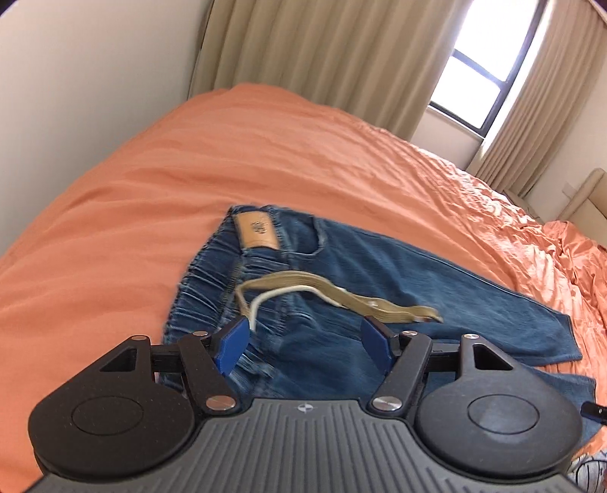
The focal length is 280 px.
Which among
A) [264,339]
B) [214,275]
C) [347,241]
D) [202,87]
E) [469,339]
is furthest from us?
[202,87]

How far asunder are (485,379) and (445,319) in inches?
14.36

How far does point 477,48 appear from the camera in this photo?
127.8 cm

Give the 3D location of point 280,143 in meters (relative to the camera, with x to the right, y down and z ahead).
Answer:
(-0.049, -0.244, 0.593)

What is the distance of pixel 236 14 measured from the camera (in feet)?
3.65

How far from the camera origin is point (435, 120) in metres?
1.59

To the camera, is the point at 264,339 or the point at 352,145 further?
the point at 352,145

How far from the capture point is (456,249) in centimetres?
55.3

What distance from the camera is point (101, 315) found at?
0.23 m

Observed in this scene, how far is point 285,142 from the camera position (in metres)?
0.60

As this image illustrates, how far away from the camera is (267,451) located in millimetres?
45

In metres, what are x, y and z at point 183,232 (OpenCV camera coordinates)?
(-0.149, -0.026, 0.331)

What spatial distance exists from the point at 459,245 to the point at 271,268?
455mm

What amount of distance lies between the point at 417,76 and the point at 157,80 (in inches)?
54.74

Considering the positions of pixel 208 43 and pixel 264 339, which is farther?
pixel 208 43

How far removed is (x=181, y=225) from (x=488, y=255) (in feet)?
2.18

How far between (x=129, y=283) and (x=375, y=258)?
0.34 m

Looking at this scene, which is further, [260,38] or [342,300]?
[260,38]

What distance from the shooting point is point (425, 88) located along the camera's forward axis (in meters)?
1.34

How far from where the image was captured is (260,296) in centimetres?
27.2

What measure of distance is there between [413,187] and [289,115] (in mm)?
411

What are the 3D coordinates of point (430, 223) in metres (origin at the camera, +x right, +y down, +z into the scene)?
(0.293, -0.068, 0.600)

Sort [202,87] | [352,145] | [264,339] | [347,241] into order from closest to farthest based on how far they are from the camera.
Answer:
[264,339] → [347,241] → [352,145] → [202,87]
